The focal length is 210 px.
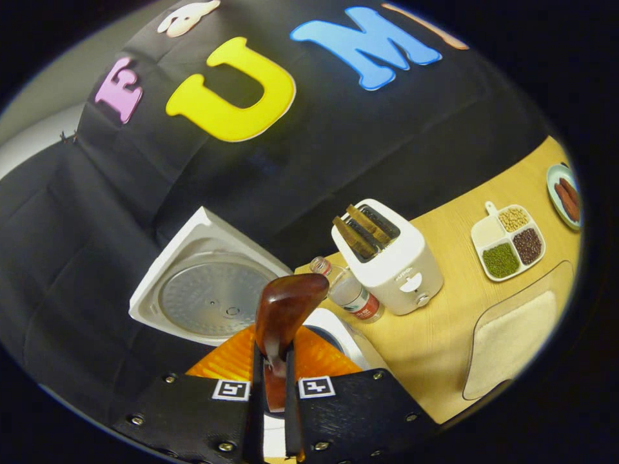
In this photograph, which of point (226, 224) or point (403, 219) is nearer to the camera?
point (226, 224)

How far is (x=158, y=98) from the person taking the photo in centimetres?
34.9

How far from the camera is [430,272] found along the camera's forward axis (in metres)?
0.286

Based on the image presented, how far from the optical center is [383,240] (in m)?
0.315

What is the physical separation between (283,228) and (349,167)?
275mm

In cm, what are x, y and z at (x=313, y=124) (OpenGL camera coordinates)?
(2.1, 29.0, -43.7)

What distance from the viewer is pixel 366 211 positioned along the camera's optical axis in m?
0.405

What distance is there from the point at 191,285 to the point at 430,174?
610 mm

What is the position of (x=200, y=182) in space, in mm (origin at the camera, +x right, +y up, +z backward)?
(-305, 165, -521)

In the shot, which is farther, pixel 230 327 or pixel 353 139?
pixel 353 139

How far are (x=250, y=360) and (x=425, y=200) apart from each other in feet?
2.005

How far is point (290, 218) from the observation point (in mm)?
592

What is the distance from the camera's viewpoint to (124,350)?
0.367m

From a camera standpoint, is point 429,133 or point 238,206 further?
point 238,206

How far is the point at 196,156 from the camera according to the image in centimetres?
47.2

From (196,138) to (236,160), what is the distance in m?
0.140

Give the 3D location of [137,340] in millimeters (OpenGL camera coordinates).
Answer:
(-561, -430, -425)

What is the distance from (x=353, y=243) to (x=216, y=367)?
303 millimetres

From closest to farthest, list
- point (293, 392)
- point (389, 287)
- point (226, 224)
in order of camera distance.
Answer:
point (293, 392), point (226, 224), point (389, 287)

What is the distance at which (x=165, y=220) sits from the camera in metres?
0.585

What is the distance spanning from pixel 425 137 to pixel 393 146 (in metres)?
0.103

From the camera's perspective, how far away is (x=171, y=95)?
1.146 feet

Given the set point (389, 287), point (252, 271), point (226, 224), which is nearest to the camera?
point (226, 224)
